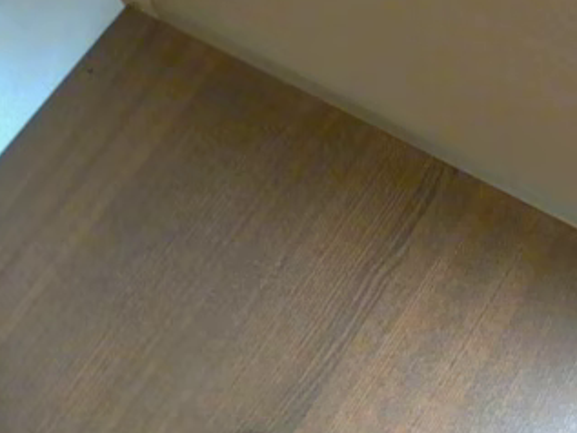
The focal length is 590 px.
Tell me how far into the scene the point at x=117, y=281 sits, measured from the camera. About 55.9 centimetres from the camera.
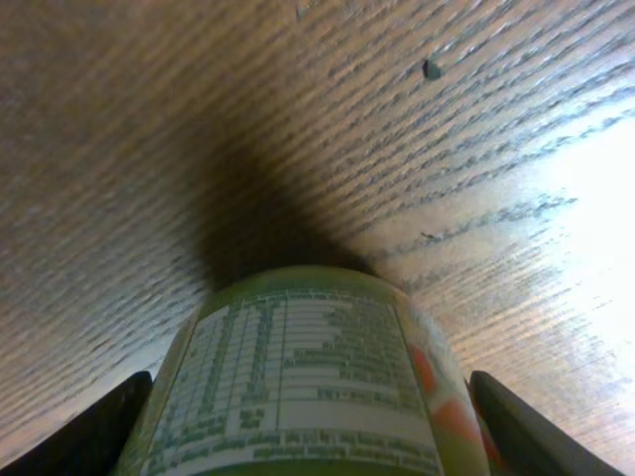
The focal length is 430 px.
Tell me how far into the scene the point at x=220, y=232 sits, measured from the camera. About 10.0 centimetres from the camera.
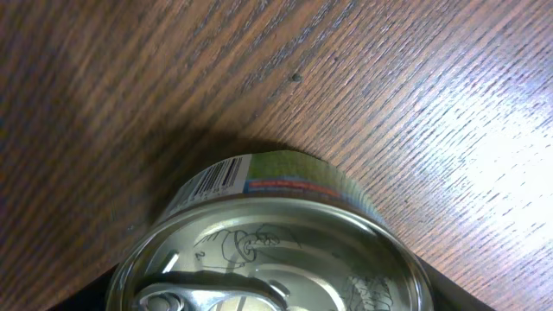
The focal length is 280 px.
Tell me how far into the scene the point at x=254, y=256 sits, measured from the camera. About 6.5 centimetres from the camera.
